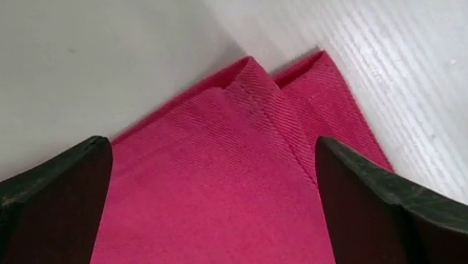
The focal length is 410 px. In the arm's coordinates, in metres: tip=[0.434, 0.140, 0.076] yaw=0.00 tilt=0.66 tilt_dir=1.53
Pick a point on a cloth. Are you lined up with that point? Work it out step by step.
Cloth: pixel (214, 250)
Spot straight below the gripper: (211, 108)
Gap right in the picture ≈ 0.000 m
Gap up in the picture ≈ -0.080 m
Picture right, in the arm's axes = (cos(yaw), sin(yaw)) = (cos(0.00), sin(0.00)) = (1.000, 0.000)
Picture up, in the arm's axes = (-sin(yaw), cos(yaw)) = (0.000, 1.000)
Move = gap right × picture right + gap up × picture up = 0.000 × (1.000, 0.000) + (-0.080) × (0.000, 1.000) = (0.000, -0.080) m
Goal = tip + move = (0.434, 0.140) + (0.000, -0.080) = (0.434, 0.060) m
Distance to move = √(0.000² + (-0.080)²) = 0.080 m
Lined up (within 0.02 m)? 0.080 ≥ 0.02, so no
